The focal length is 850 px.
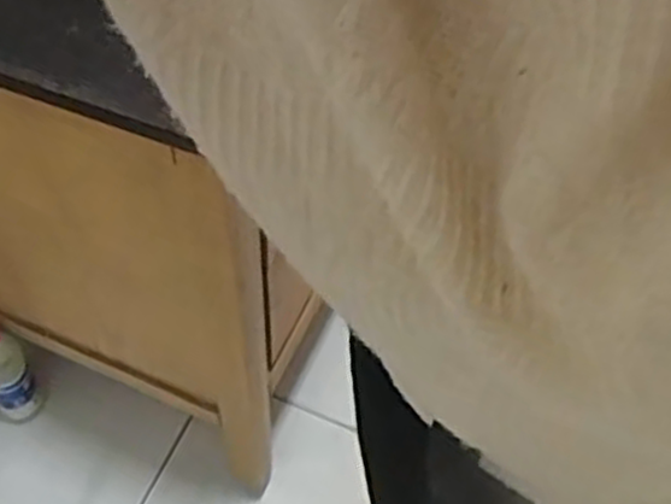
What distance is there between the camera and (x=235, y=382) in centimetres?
99.8

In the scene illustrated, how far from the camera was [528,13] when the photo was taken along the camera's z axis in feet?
0.518

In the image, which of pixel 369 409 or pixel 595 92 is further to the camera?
pixel 369 409

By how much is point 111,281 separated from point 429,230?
868 mm

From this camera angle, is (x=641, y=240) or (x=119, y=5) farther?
(x=119, y=5)

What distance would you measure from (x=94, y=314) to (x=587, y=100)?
39.25 inches

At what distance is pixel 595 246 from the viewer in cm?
17.5

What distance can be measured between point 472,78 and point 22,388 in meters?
1.225

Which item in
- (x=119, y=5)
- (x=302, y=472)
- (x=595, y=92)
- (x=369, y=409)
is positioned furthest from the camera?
(x=302, y=472)

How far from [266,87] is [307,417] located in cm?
113.2

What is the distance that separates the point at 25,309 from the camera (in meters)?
1.171

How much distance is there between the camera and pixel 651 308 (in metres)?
0.165

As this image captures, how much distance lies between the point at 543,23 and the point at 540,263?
1.98 inches

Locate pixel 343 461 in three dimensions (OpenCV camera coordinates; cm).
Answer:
(1.0, 29.1, 127.5)

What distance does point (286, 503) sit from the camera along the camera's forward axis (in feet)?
4.143

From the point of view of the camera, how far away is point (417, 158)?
6.99 inches

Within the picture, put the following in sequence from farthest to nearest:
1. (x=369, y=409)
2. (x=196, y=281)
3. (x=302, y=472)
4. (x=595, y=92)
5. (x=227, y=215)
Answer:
(x=302, y=472) > (x=196, y=281) > (x=227, y=215) > (x=369, y=409) > (x=595, y=92)

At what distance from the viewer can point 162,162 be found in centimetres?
73.9

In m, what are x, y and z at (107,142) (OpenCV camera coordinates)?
(-0.202, -0.097, 0.745)

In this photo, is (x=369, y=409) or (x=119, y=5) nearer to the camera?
(x=119, y=5)

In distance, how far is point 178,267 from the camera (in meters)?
0.899

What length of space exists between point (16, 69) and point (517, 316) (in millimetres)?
597

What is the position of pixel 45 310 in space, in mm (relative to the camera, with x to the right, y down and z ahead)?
(-387, 75, 1145)
